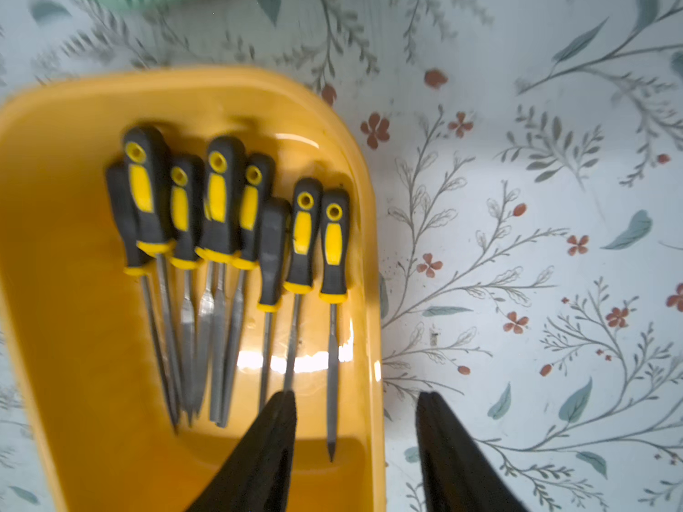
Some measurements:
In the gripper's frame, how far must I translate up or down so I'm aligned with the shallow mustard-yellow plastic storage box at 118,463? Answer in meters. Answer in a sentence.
The up/down move of the end effector in its own frame that lines it up with the shallow mustard-yellow plastic storage box at 118,463 is 0.111 meters down.

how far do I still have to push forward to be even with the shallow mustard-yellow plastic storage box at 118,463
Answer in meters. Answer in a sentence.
For the fingertips to be even with the shallow mustard-yellow plastic storage box at 118,463, the arm must advance 0.044 meters.

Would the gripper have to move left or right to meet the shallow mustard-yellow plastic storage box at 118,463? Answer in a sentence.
With respect to the fingers, the shallow mustard-yellow plastic storage box at 118,463 is located on the left.

